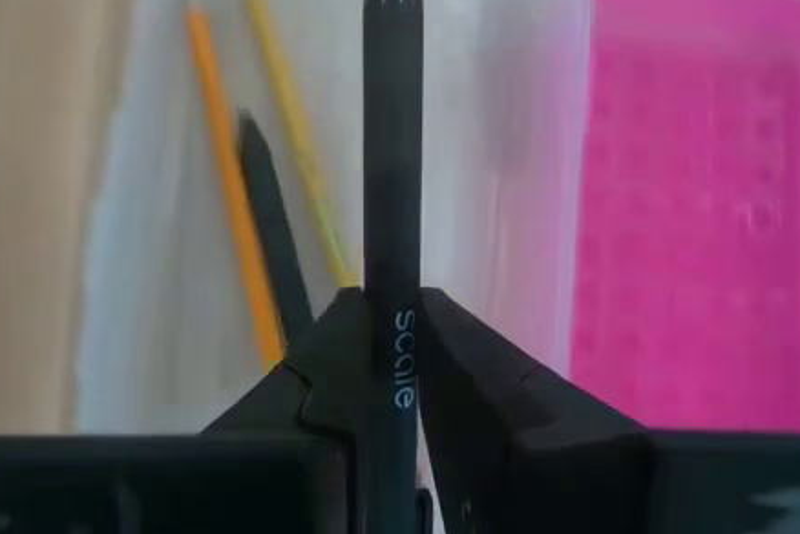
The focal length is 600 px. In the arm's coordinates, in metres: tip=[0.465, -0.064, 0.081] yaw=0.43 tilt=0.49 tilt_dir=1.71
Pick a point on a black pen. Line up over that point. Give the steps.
Black pen: pixel (393, 2)
Spot straight below the gripper: (320, 297)
Gap right in the picture ≈ -0.006 m, ignoring height (the point only appears right of the landing spot because of the viewpoint)
Gap up in the picture ≈ 0.045 m
Picture right, in the arm's axes = (cos(yaw), sin(yaw)) = (cos(0.43), sin(0.43)) = (0.909, 0.417)
Picture up, in the arm's axes = (-sin(yaw), cos(yaw)) = (-0.417, 0.909)
Move = gap right × picture right + gap up × picture up = -0.006 × (0.909, 0.417) + 0.045 × (-0.417, 0.909) = (-0.024, 0.038) m
Target = tip + move = (0.465, -0.064) + (-0.024, 0.038) = (0.441, -0.026) m
Length of the move = √((-0.024)² + 0.038²) = 0.045 m
Lined up already (within 0.02 m)? 0.045 ≥ 0.02, so no
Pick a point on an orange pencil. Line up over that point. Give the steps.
Orange pencil: pixel (251, 262)
Spot straight below the gripper: (320, 297)
Gap right in the picture ≈ -0.023 m
Gap up in the picture ≈ 0.012 m
Picture right, in the arm's axes = (cos(yaw), sin(yaw)) = (cos(0.43), sin(0.43)) = (0.909, 0.417)
Picture up, in the arm's axes = (-sin(yaw), cos(yaw)) = (-0.417, 0.909)
Move = gap right × picture right + gap up × picture up = -0.023 × (0.909, 0.417) + 0.012 × (-0.417, 0.909) = (-0.026, 0.001) m
Target = tip + move = (0.465, -0.064) + (-0.026, 0.001) = (0.439, -0.063) m
Length of the move = √((-0.026)² + 0.001²) = 0.026 m
Lined up already (within 0.02 m)? 0.026 ≥ 0.02, so no
